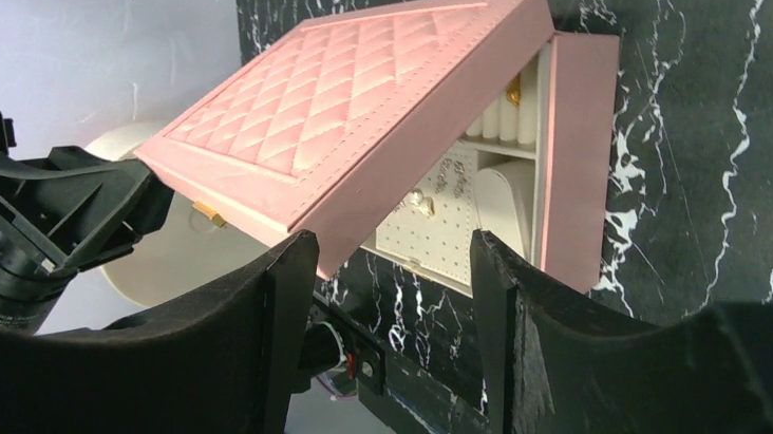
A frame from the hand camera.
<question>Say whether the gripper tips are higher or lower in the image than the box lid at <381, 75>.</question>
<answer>Lower</answer>
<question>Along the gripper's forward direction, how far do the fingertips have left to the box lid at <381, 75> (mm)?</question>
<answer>About 96 millimeters</answer>
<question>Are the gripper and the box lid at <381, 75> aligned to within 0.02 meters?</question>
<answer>Yes</answer>
